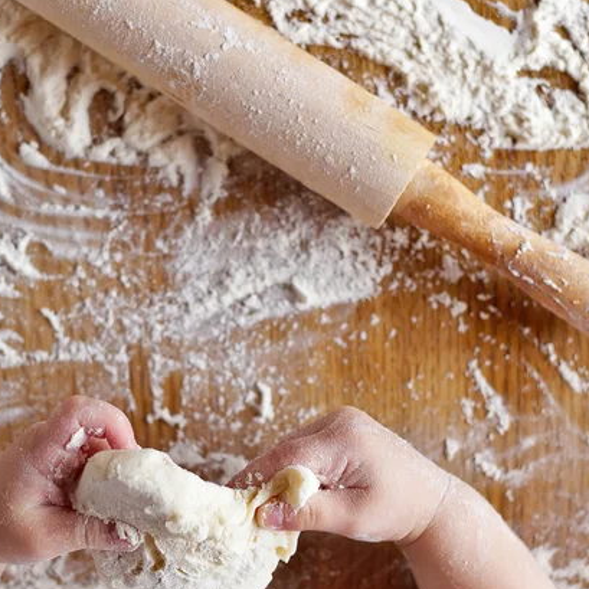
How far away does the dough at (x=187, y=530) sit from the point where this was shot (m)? 0.549 metres
